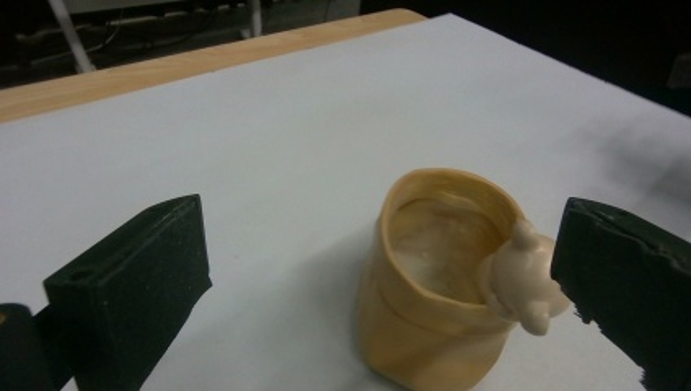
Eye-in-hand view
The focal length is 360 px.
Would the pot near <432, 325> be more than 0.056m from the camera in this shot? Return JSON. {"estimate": true}
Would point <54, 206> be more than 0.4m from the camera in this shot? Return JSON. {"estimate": false}
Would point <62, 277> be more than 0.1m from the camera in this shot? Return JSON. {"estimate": false}
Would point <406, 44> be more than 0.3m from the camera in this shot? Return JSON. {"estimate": true}
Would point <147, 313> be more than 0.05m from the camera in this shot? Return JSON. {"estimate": true}
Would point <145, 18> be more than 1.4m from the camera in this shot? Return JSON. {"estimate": true}
